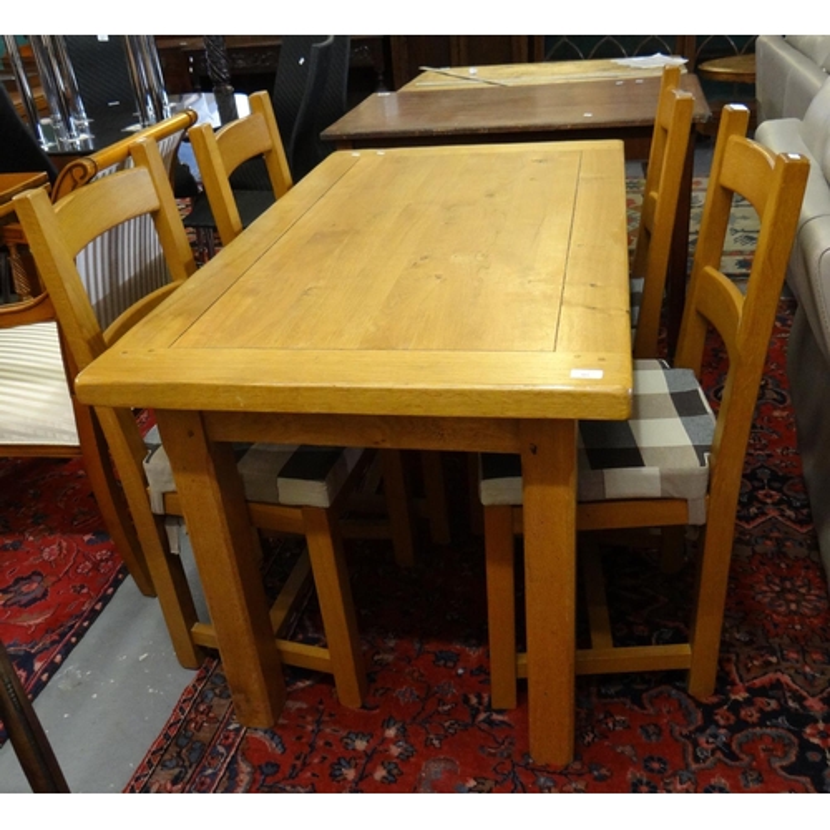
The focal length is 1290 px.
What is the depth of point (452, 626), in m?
2.83
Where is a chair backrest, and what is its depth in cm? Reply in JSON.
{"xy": [727, 297], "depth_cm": 235.9}
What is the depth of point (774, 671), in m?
2.64
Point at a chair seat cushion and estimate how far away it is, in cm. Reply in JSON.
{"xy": [633, 447], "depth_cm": 238.1}
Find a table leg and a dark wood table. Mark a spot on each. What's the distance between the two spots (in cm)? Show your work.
Table leg: pixel (551, 583), depth ≈ 226.2 cm
Dark wood table: pixel (535, 122), depth ≈ 352.5 cm
Difference across the image ≈ 109.9 cm
Depth difference = 352.5 - 226.2 = 126.3 cm
Straight-line distance = √(difference across the image² + depth difference²) = √(109.9² + 126.3²) = 167.4 cm
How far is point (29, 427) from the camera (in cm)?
284.3
